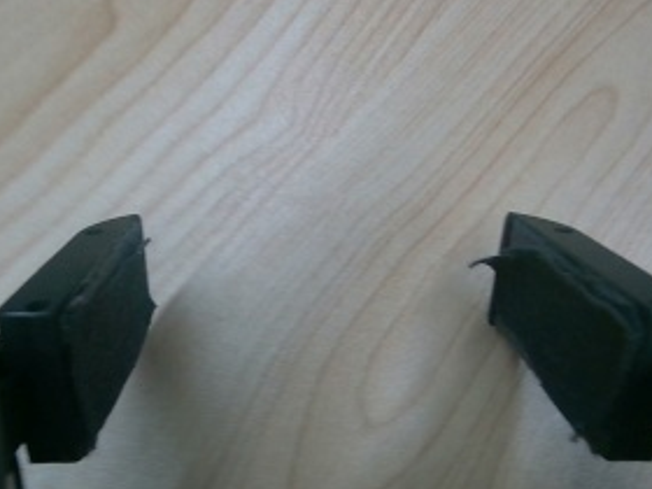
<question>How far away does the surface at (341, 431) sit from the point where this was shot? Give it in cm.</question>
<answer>9.5 centimeters</answer>
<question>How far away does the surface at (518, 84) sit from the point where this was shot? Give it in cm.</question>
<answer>13.5 centimeters</answer>
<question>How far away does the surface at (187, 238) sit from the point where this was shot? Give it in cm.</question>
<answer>11.2 centimeters</answer>
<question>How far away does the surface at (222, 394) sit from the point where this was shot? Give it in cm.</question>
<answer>9.7 centimeters</answer>
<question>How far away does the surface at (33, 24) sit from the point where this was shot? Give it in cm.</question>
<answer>14.2 centimeters</answer>
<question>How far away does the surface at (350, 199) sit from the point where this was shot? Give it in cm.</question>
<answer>11.8 centimeters</answer>
